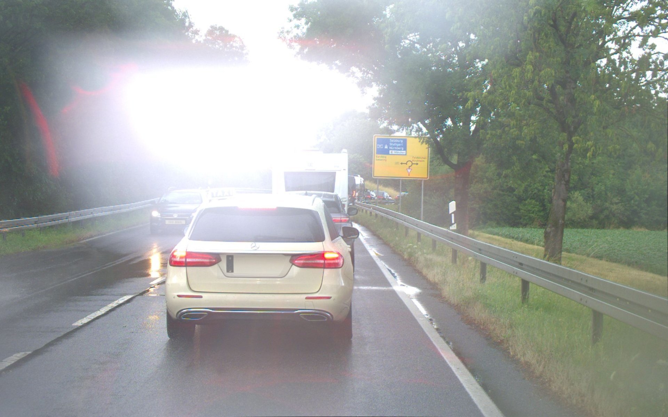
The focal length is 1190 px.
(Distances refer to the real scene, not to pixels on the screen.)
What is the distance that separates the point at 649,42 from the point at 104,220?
20.8 m

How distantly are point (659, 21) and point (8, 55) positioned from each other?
19.1 m

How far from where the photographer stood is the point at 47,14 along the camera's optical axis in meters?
34.9

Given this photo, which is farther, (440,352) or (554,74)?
(554,74)

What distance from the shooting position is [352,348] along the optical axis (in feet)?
38.1

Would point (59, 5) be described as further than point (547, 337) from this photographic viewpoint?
Yes

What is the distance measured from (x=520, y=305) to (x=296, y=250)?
17.3 feet

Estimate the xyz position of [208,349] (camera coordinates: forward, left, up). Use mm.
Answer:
(10782, 1116, -1309)

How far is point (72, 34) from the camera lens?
121ft

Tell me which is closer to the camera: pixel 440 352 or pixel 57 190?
pixel 440 352

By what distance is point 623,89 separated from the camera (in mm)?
26412

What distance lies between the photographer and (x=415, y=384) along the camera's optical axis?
9.41m

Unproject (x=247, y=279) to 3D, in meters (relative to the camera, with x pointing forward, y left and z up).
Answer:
(10.82, 0.76, -0.68)

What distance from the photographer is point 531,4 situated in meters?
25.4

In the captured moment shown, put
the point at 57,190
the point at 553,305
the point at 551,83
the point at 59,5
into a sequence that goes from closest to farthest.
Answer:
the point at 553,305
the point at 551,83
the point at 57,190
the point at 59,5

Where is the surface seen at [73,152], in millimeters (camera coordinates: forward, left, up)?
(46154, 9990, 2002)

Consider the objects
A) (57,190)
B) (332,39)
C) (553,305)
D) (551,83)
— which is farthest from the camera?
(332,39)

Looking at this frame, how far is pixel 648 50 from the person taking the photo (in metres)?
28.8

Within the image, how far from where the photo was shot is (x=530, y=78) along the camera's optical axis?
2625cm

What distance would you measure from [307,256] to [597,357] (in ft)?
8.91

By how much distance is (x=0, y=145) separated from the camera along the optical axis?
36.9m

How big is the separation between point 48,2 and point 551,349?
88.3 feet

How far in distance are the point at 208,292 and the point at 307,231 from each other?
3.46 feet
